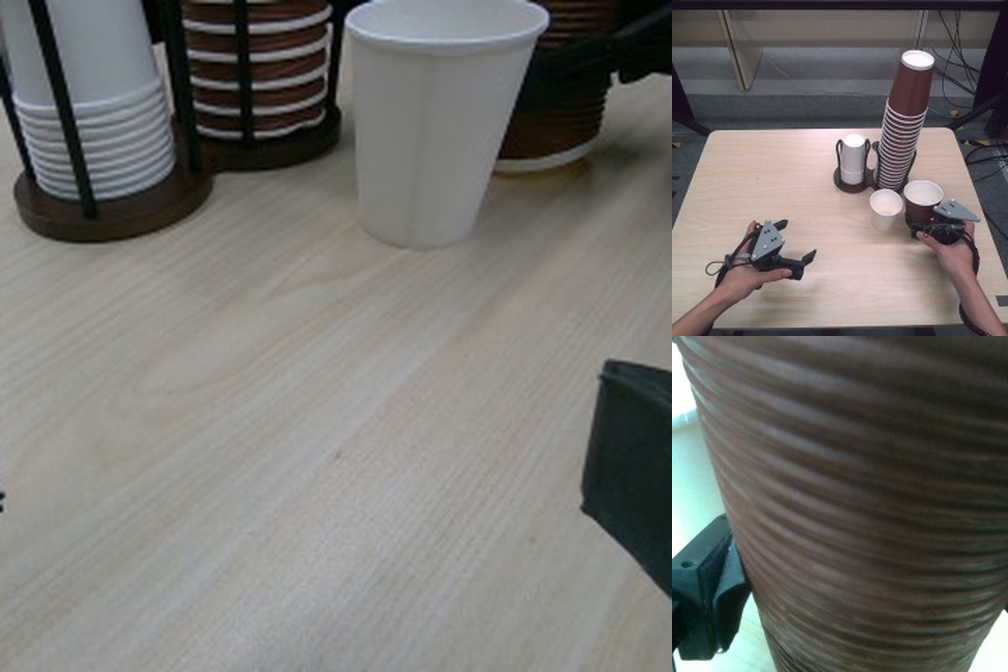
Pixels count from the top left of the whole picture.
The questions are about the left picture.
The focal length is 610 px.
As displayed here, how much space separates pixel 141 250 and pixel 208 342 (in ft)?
0.252

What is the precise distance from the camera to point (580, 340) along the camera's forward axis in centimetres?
24.0

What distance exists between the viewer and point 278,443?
19.4 centimetres

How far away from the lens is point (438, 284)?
0.264 m

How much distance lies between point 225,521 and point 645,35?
0.262 meters

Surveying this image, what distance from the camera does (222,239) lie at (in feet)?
0.939

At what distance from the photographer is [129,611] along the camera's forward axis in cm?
15.0

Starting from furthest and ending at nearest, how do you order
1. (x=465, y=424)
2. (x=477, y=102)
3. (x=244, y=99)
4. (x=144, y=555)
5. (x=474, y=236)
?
(x=244, y=99) → (x=474, y=236) → (x=477, y=102) → (x=465, y=424) → (x=144, y=555)

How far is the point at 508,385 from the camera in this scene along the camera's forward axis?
220mm

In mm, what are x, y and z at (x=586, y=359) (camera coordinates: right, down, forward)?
(88, 9, 232)

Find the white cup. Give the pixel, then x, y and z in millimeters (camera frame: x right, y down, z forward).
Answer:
(438,118), at (38, -82, 239)

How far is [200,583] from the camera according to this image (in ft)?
0.515

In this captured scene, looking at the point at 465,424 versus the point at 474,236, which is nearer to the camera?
the point at 465,424

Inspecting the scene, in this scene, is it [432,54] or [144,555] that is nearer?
[144,555]

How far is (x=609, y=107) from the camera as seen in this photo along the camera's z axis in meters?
0.414

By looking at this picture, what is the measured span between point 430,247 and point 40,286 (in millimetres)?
175

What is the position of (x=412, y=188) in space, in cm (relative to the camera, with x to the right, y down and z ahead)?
(3.1, -6.1, 26.2)

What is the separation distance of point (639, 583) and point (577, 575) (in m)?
0.015
